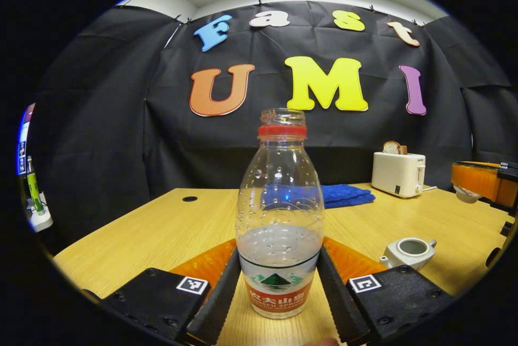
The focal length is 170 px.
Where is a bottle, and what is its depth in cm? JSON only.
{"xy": [278, 220], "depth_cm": 9.3}
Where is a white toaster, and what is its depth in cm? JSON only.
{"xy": [398, 168], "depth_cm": 47.8}
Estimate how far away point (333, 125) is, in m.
0.633
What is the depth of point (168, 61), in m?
0.566
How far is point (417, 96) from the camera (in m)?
0.553
